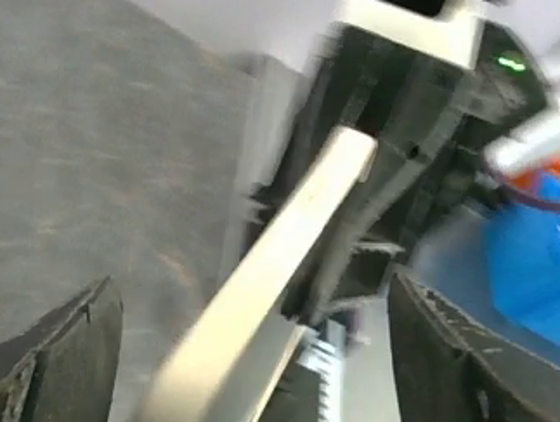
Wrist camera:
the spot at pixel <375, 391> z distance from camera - 24.6 in.
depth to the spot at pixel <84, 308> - 4.7 in.
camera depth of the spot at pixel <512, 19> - 29.7 in.
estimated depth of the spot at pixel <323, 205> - 7.2 in.
